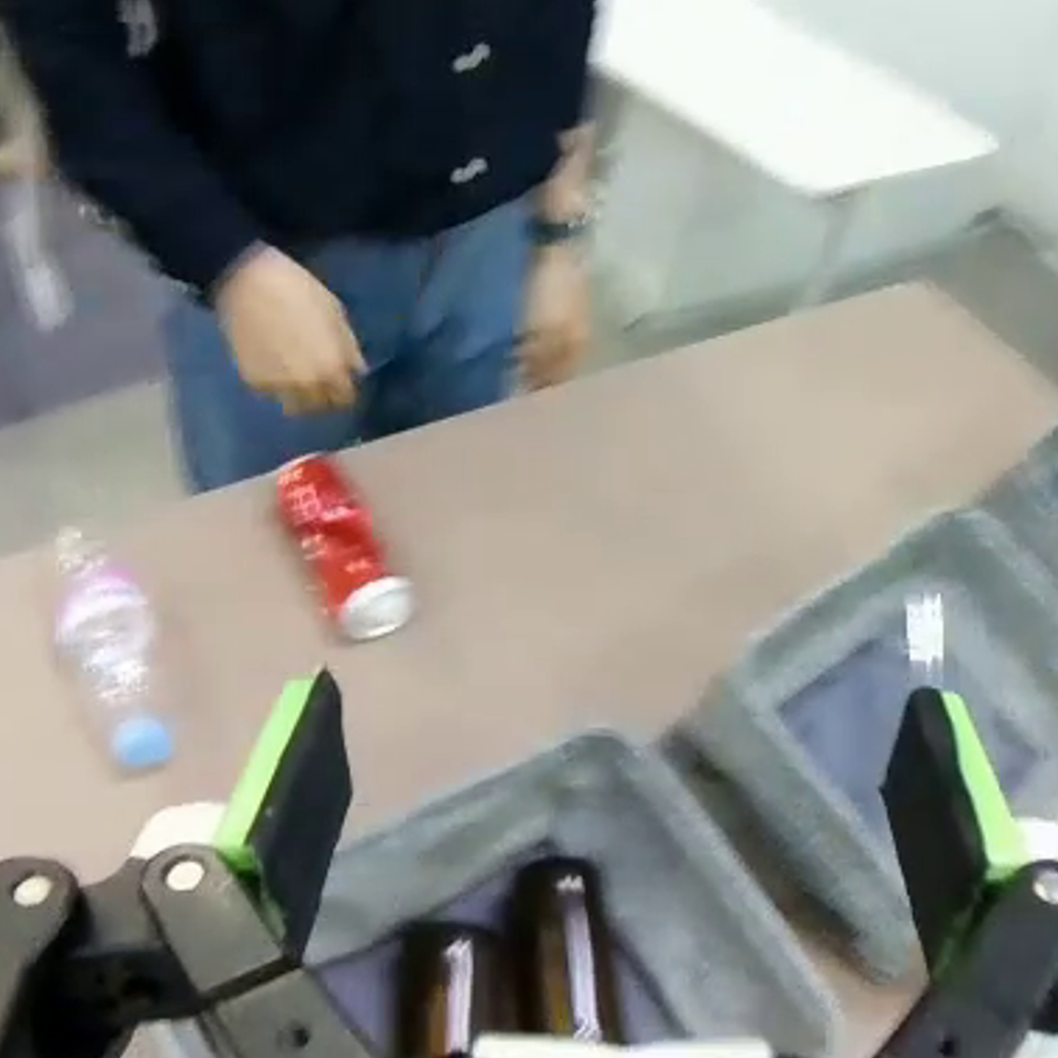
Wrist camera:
If the hand sits mid-frame, which side of it, right or left, has less room to spare because of the plastic bin @ <709, 958>? Answer: right
Taking min over x of the image's centre point and the plastic bin @ <709, 958>, which would be picked, the centre or the object? Answer: the centre
Rotate this picture by 180°. Which side is the black can @ <566, 967> on relative to the red can @ <323, 516>, right or left? Answer: left
If the image were rotated a full 360 degrees, which side would the red can @ <323, 516> be on, right or left? Answer: left
